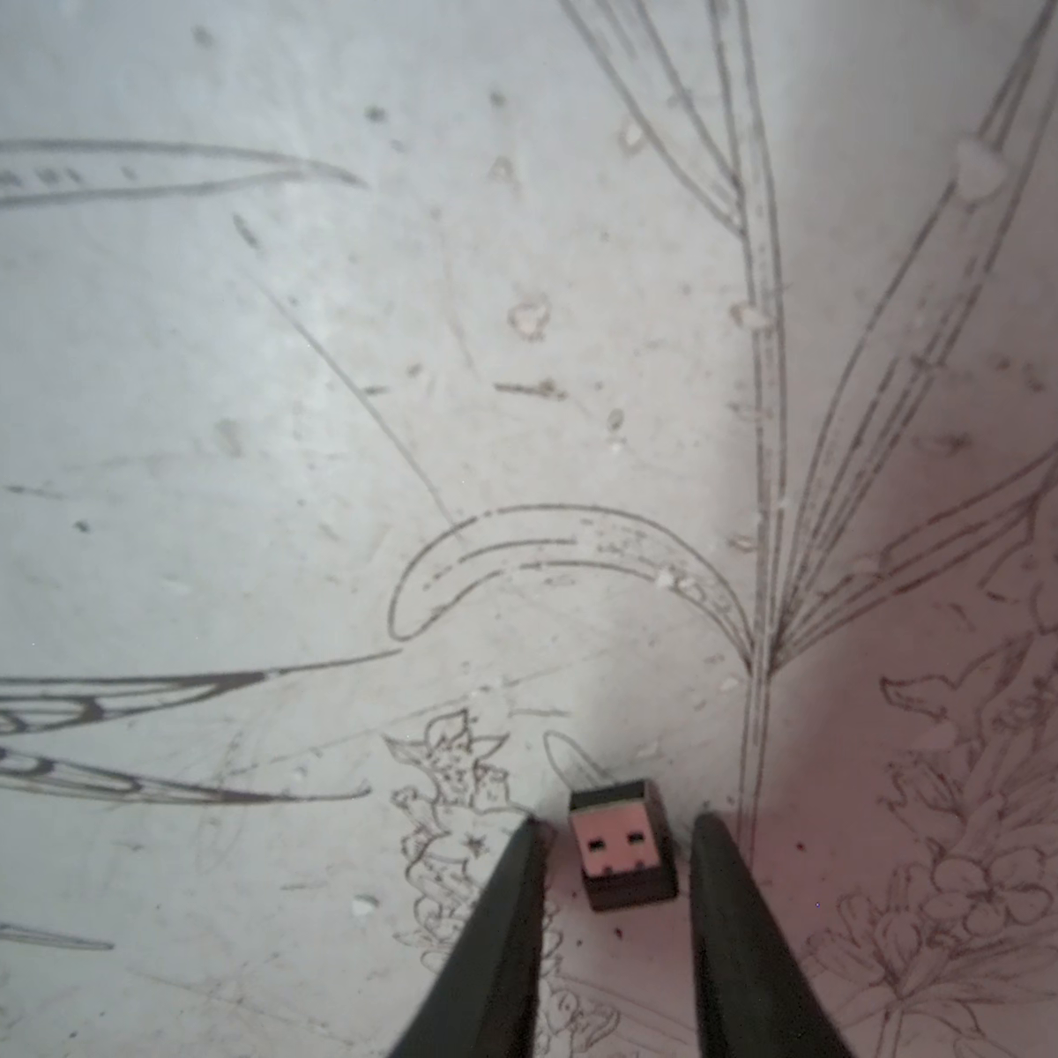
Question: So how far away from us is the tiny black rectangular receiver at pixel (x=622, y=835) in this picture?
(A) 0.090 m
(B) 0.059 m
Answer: A

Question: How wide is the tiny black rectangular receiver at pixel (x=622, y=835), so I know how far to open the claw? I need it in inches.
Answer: 0.6 in

